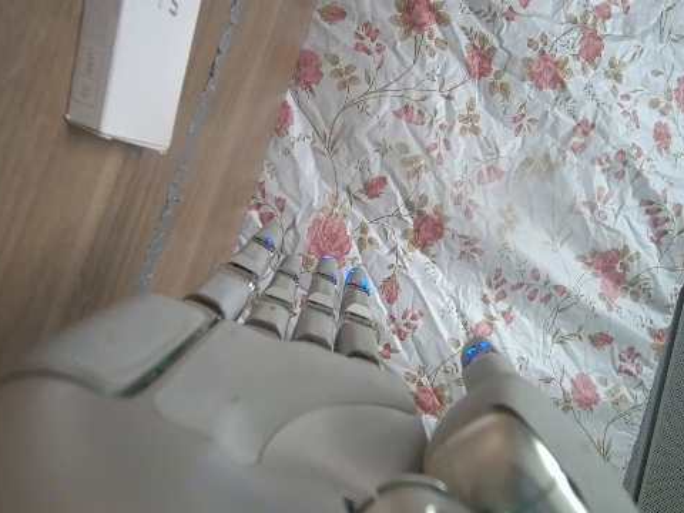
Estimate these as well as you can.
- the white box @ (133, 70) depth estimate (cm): 15.4
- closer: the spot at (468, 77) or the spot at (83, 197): spot at (83, 197)
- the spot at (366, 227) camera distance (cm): 55.0
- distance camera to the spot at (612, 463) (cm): 58.7
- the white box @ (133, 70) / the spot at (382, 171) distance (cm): 42.9
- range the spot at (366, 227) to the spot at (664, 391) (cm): 141.0
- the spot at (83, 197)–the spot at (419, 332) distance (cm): 48.4
